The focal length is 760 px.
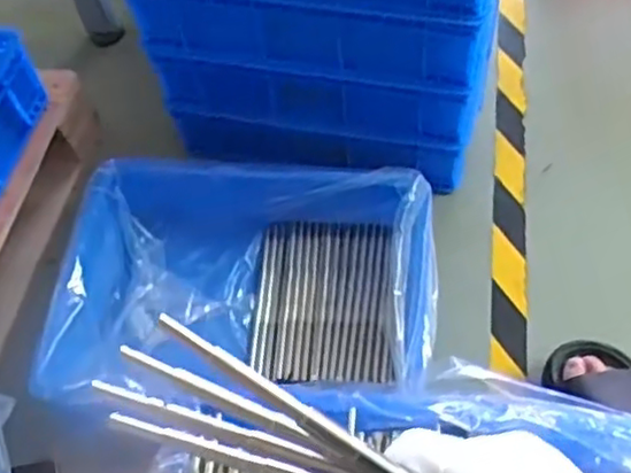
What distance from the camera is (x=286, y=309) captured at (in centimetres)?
95.9

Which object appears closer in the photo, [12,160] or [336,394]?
[336,394]

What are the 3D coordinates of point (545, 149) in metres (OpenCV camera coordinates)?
(0.481, -0.182, 1.571)

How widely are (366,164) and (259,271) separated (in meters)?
0.202

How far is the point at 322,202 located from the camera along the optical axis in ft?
3.241

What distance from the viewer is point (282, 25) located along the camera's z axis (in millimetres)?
883

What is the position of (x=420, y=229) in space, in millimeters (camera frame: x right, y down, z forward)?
(121, -9, 878)

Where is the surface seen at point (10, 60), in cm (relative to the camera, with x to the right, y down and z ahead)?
(-37.1, -21.5, 94.6)

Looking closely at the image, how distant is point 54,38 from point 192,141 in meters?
0.328

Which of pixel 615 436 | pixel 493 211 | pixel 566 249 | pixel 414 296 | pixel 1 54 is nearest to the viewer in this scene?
pixel 615 436

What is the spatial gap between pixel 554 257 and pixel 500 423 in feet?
3.343

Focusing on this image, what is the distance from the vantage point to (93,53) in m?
1.263

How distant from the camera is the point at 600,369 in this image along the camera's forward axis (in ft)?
2.713

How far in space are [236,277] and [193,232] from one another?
0.085 m

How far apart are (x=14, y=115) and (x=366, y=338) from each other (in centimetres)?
51.6

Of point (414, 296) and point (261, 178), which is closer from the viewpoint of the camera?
point (414, 296)

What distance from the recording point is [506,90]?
3.838ft

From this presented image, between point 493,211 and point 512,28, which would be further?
point 512,28

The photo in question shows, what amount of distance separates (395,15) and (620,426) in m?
0.460

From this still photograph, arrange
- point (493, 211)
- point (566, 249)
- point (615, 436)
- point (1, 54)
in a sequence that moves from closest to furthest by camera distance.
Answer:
point (615, 436) < point (1, 54) < point (493, 211) < point (566, 249)

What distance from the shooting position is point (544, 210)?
1.588 m

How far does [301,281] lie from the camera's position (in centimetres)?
97.5

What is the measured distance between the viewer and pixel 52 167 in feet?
3.552
